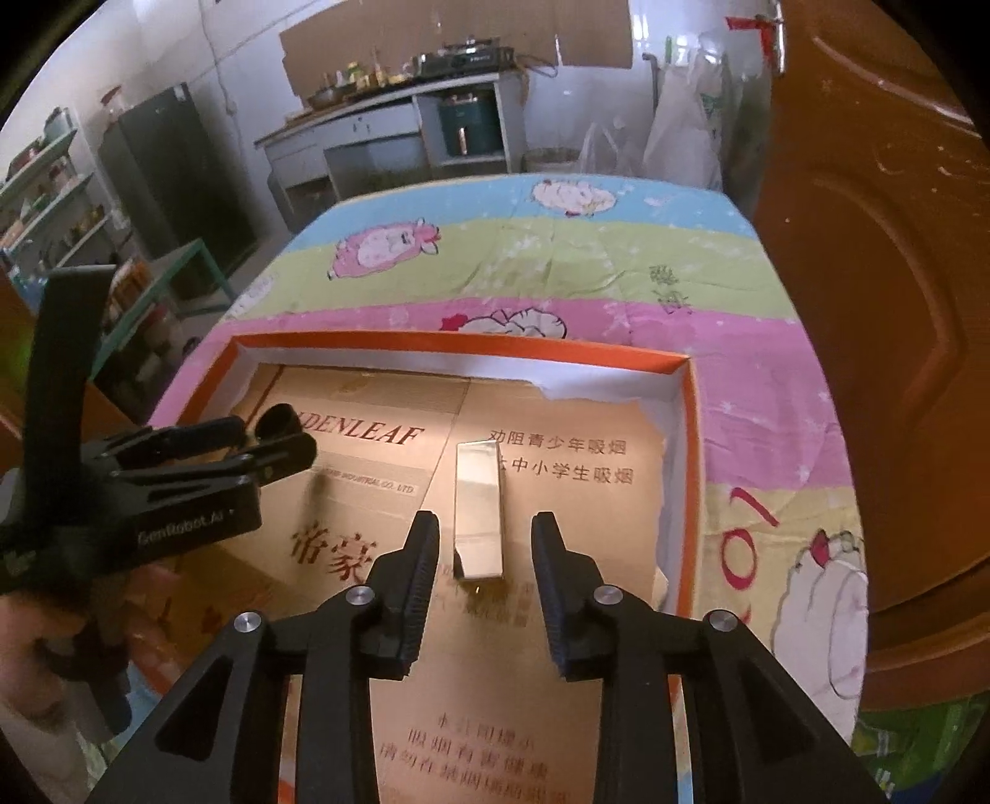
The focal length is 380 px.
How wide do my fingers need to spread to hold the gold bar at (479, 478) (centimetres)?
1.8 cm
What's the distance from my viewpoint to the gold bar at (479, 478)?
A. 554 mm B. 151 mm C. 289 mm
B
